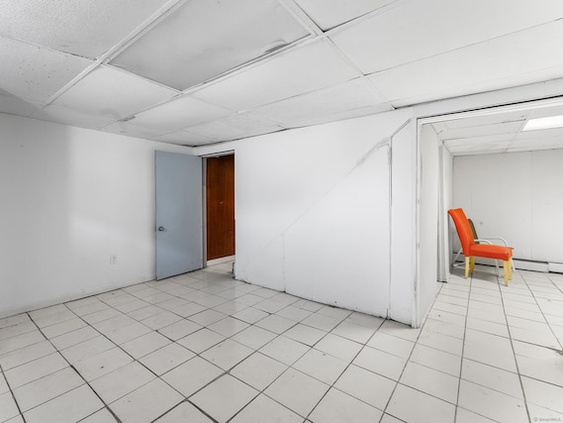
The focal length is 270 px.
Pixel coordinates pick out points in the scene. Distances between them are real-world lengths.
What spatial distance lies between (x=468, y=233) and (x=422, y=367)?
346 centimetres

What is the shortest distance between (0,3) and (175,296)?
3364 millimetres

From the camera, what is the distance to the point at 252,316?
3.19m

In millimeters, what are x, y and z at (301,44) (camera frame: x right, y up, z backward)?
(122, 1064, -1722)

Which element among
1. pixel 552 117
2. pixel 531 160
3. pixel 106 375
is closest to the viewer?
pixel 106 375

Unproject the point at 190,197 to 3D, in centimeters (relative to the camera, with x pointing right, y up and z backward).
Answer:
(-172, 26, -499)

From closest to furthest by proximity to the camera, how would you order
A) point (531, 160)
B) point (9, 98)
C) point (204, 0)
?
1. point (204, 0)
2. point (9, 98)
3. point (531, 160)

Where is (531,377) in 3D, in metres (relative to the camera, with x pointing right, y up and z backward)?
(1.93, -1.29, -2.18)

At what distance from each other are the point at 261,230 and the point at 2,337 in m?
3.17

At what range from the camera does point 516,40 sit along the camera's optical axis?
5.66ft

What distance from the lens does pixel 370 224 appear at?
128 inches

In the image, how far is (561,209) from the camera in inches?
205

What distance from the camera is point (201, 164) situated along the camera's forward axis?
205 inches

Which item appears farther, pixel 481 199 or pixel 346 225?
pixel 481 199

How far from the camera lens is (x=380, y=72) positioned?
2.16 metres

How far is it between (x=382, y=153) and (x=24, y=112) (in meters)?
4.14

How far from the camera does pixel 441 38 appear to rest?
1691 mm

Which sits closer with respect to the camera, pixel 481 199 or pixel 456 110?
pixel 456 110

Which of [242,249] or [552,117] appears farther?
[242,249]

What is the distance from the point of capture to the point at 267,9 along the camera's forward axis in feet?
4.58

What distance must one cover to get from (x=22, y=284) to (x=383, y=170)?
455 centimetres

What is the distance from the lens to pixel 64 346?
246 cm

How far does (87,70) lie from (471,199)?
6777 millimetres
